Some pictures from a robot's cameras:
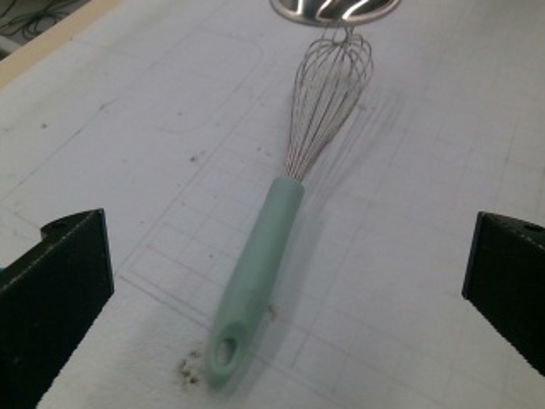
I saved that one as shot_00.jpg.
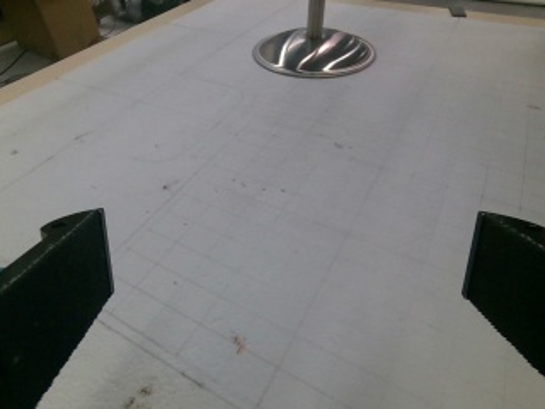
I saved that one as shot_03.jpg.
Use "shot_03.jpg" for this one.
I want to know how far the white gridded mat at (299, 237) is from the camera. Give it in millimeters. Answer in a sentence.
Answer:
Relative to the camera, the white gridded mat at (299, 237) sits at a depth of 244 mm.
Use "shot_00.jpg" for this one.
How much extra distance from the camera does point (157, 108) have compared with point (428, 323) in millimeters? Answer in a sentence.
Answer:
From the camera, point (157, 108) is more distant than point (428, 323) by 121 mm.
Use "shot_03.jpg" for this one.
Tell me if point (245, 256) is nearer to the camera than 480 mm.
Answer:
Yes.
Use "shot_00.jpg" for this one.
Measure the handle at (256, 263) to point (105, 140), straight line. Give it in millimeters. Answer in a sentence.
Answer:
The Euclidean distance from the handle at (256, 263) to point (105, 140) measures 189 mm.
